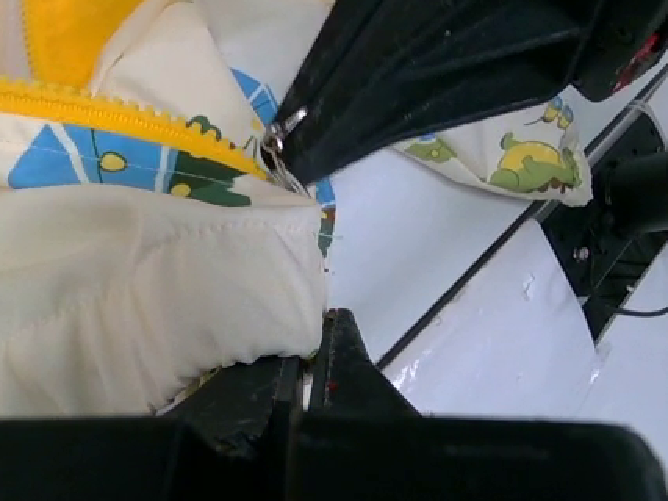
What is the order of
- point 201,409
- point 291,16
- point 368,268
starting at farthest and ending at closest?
point 368,268 → point 291,16 → point 201,409

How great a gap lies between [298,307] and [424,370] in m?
0.294

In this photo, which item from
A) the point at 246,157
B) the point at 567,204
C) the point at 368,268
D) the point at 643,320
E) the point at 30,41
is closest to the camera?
the point at 246,157

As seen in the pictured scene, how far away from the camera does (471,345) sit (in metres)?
0.413

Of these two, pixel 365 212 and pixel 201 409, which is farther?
pixel 365 212

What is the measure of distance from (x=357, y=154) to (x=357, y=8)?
1.48 inches

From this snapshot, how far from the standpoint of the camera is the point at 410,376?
381 millimetres

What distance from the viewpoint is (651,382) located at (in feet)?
1.761

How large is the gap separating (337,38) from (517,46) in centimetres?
4.2

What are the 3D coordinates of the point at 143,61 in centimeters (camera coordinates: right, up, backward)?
(-6.5, 6.5, -21.0)

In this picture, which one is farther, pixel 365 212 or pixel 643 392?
pixel 643 392

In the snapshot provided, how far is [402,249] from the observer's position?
394 millimetres

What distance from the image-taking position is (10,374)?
0.413ft

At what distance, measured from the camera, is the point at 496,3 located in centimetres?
14.0

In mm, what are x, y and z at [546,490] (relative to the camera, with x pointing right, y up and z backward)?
(11, -13, -32)

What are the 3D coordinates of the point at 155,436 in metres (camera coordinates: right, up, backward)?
(-0.010, -0.011, -0.036)

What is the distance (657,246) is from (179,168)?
543 mm

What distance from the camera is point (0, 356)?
0.127 meters

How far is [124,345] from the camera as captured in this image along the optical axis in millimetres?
116

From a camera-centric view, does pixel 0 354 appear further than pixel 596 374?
No

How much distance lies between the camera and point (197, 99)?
7.90 inches
